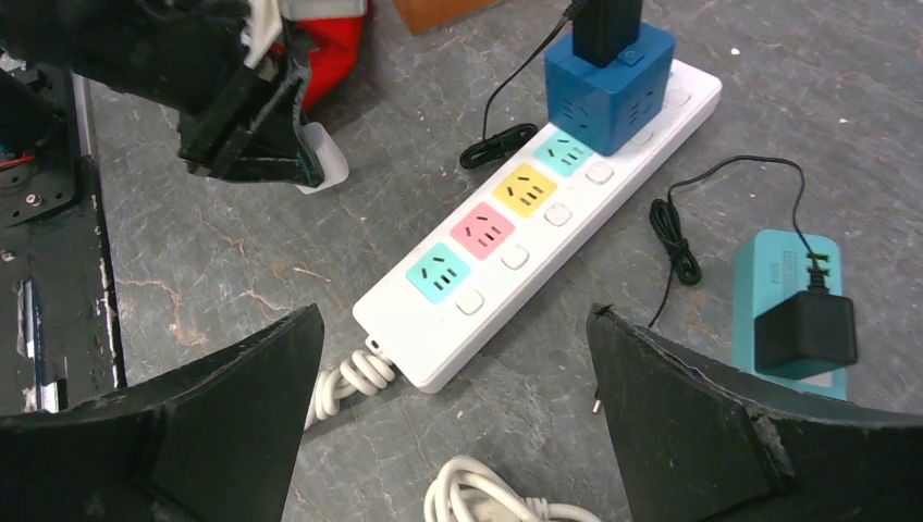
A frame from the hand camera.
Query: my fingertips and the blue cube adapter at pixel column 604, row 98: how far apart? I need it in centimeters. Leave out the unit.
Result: 19.4
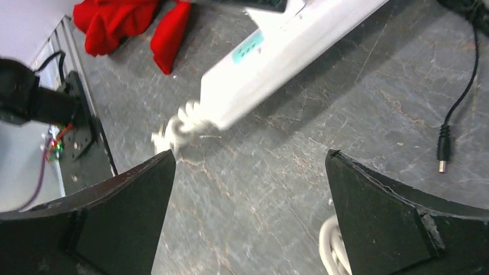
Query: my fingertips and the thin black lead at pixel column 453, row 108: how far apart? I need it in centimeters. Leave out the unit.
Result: 15.6
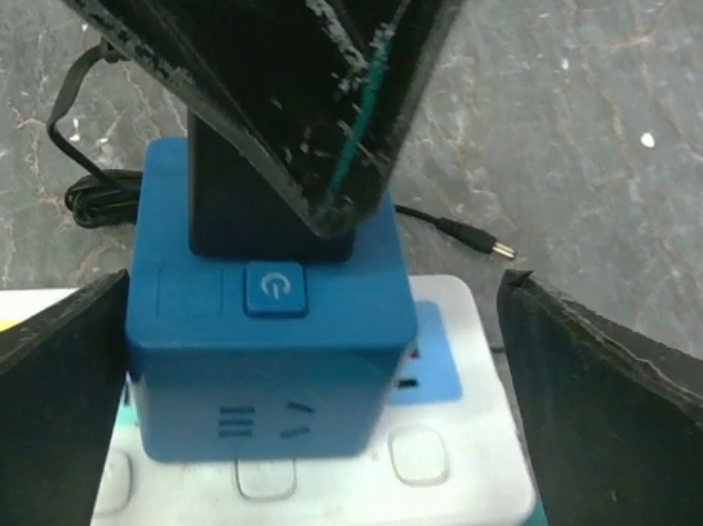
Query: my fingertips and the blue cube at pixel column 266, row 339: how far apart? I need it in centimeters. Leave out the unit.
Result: 2.5
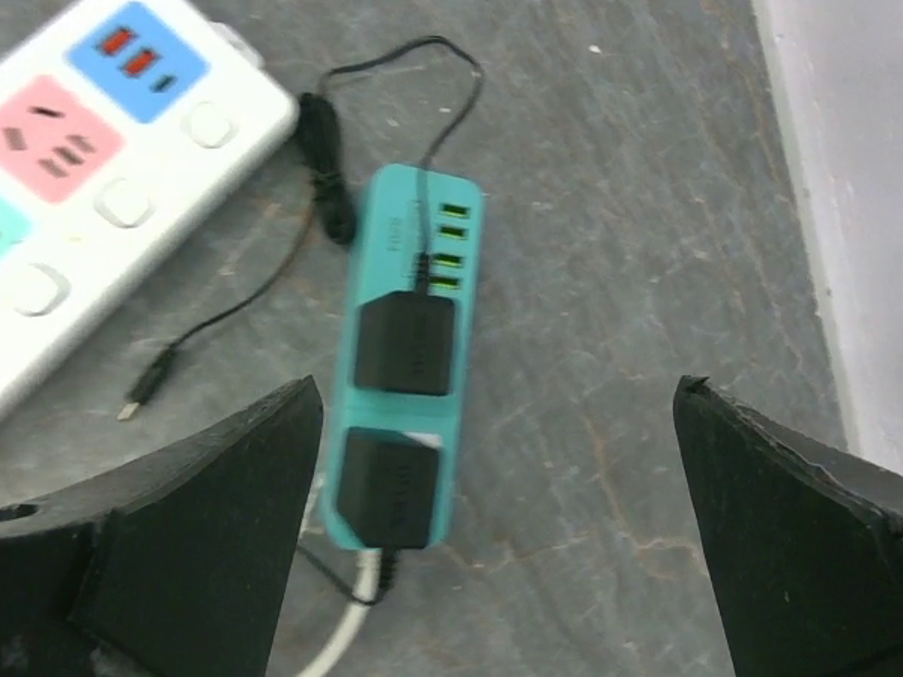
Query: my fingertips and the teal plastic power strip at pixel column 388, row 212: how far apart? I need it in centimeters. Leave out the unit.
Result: 14.1
